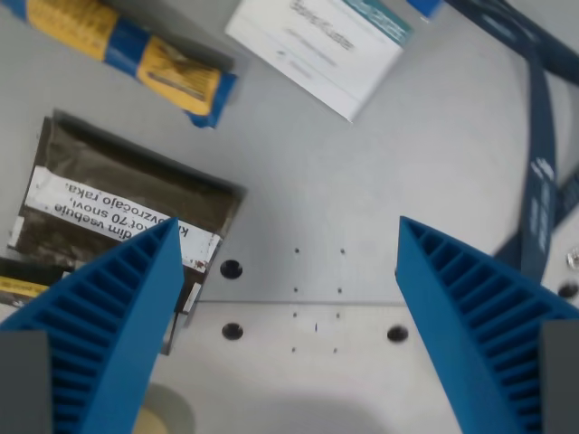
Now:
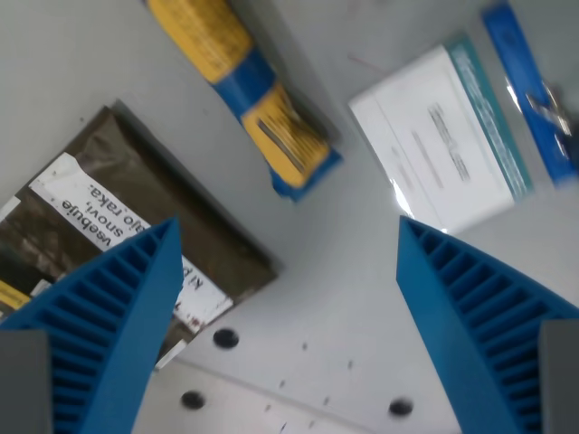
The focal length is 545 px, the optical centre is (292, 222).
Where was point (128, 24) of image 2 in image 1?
[32, 47]
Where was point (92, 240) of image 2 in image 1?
[89, 227]
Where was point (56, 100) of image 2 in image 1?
[12, 129]
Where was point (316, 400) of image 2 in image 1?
[330, 293]
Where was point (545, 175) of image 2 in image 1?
[417, 13]
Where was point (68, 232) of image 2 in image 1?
[68, 229]
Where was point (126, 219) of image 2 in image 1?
[104, 200]
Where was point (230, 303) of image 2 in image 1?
[218, 237]
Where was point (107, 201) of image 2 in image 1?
[83, 191]
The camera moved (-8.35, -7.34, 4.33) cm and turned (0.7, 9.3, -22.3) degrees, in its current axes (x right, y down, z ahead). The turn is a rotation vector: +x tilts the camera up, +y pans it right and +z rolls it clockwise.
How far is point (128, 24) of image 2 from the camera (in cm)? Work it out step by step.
In image 1: (32, 47)
Lens distortion: small
Corrected for the turn = (32, 47) rotated by (-0.7, -9.3, 22.3) degrees = (13, -70)
Parallax in x = 13 − 128 = -115 px
Pixels from centre = 13 − 292 = -279 px
Depth = (focal length × move right − pixels from centre × move ahead) ÷ parallax = (545 × (-8.35) − (-279) × 4.33) ÷ (-115) = (-4550.75 − (-1208.07)) ÷ (-115) = -3342.68 ÷ (-115) = 29.1 cm
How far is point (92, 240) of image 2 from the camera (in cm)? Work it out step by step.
In image 1: (89, 227)
Lens distortion: small
Corrected for the turn = (89, 227) rotated by (-0.7, -9.3, 22.3) degrees = (-3, 133)
Parallax in y = 133 − 240 = -107 px
Pixels from centre = 133 − 222 = -89 px
Depth = (focal length × move down − pixels from centre × move ahead) ÷ parallax = (545 × (-7.34) − (-89) × 4.33) ÷ (-107) = (-4000.3 − (-385.37)) ÷ (-107) = -3614.93 ÷ (-107) = 33.8 cm
